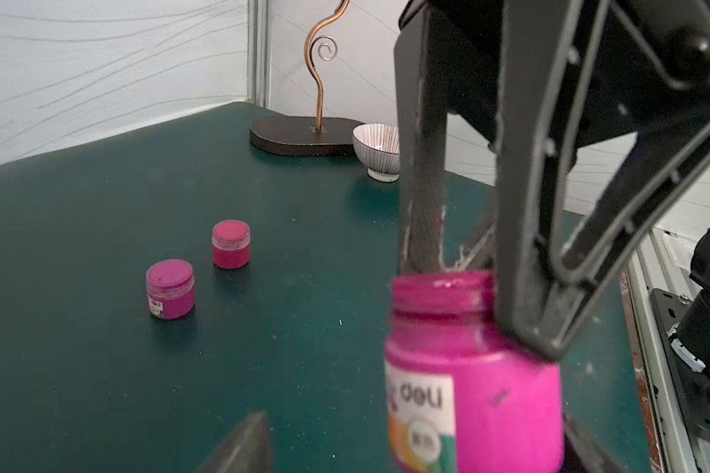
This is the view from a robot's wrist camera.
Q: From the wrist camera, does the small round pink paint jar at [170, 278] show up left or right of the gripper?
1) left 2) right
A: 1) left
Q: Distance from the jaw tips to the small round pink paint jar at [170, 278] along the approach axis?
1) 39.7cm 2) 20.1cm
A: 2) 20.1cm
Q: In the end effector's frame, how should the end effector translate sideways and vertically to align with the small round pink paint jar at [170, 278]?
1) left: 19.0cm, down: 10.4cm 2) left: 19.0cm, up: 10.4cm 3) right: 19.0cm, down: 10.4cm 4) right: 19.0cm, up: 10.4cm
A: 1) left: 19.0cm, down: 10.4cm
